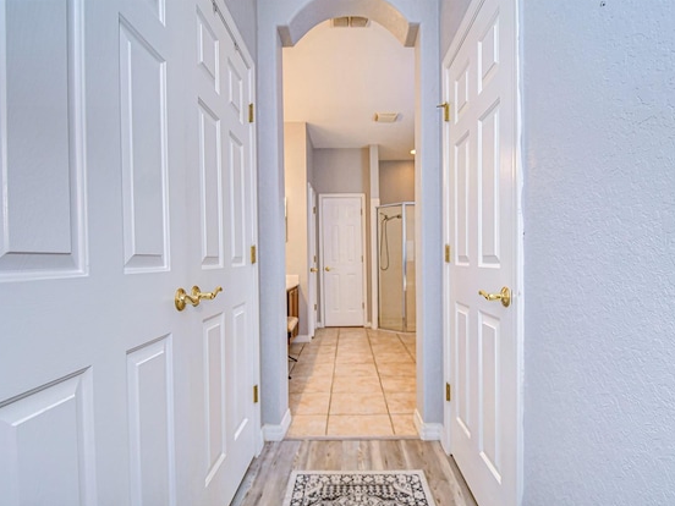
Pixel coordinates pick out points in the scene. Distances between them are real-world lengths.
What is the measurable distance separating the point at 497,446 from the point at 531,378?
38 centimetres

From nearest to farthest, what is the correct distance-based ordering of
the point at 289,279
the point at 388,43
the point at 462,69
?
1. the point at 462,69
2. the point at 388,43
3. the point at 289,279

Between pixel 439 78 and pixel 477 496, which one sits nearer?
pixel 477 496

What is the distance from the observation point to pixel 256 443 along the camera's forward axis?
1692 millimetres

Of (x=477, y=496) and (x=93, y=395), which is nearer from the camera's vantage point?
(x=93, y=395)

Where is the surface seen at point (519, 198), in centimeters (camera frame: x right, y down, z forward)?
(57, -17, 100)

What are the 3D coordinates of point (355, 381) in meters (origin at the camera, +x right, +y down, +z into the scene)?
(0.16, 1.08, 2.74)

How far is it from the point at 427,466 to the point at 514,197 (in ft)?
4.45

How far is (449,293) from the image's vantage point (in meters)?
1.67

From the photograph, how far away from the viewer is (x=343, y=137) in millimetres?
4544

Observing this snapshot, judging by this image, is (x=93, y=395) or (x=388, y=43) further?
(x=388, y=43)

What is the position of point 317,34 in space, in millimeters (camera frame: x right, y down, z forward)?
(-147, -1659, 2489)

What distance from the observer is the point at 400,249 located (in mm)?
4708

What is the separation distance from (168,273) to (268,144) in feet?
3.79

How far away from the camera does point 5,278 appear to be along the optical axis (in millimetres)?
480

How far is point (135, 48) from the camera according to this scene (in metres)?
0.77

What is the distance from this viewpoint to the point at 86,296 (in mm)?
621

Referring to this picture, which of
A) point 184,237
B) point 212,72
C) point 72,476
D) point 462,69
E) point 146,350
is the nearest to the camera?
point 72,476

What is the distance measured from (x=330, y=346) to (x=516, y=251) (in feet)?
10.5

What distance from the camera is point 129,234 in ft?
2.45

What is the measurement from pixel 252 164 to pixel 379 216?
134 inches

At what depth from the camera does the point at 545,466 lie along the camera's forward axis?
34.5 inches

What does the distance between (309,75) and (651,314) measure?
3.13 meters
